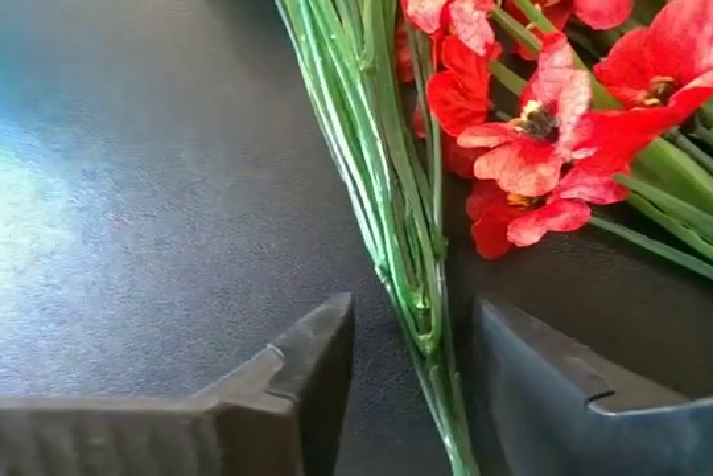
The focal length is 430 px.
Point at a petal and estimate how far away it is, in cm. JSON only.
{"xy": [564, 216], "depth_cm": 8.8}
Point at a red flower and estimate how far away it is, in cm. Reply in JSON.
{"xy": [458, 85], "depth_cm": 9.4}
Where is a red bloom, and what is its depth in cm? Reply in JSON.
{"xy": [531, 143], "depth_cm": 9.0}
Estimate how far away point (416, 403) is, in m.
0.10
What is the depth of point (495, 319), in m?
0.09
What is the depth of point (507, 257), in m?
0.10
